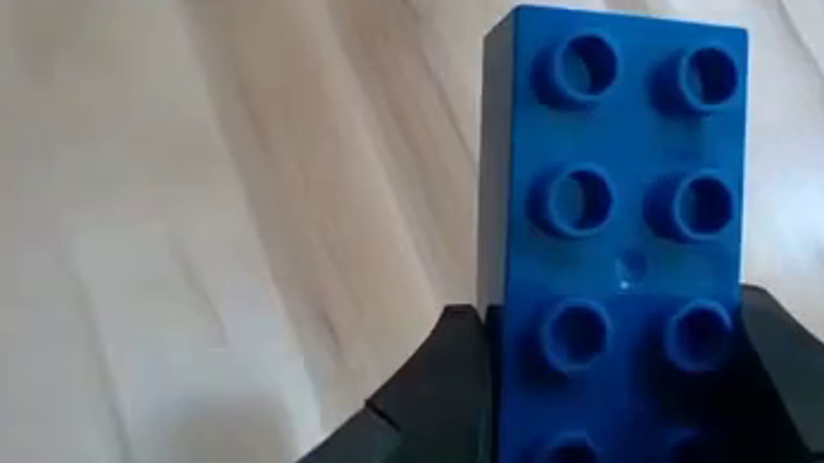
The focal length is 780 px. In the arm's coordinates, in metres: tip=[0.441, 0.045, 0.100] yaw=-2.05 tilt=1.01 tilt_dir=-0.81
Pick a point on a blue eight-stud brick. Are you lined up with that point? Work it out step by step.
Blue eight-stud brick: at (616, 233)
Going straight down, the gripper lands at: (558, 344)
Offset right in the image ~ -0.006 m (measured parallel to the ground, though from here the point appears right of the landing spot)
Offset up in the image ~ 0.005 m
Image right, in the arm's axes = (cos(yaw), sin(yaw)) = (cos(-2.05), sin(-2.05)) = (-0.461, -0.887)
Image up, in the arm's axes = (-sin(yaw), cos(yaw)) = (0.887, -0.461)
Move = offset right * image right + offset up * image up = -0.006 * (-0.461, -0.887) + 0.005 * (0.887, -0.461) = (0.007, 0.003) m
New position = tip + move = (0.441, 0.045) + (0.007, 0.003) = (0.448, 0.048) m
Length of the move = sqrt(0.007**2 + 0.003**2) = 0.008 m
Lined up (within 0.02 m)? 0.008 < 0.02, so yes
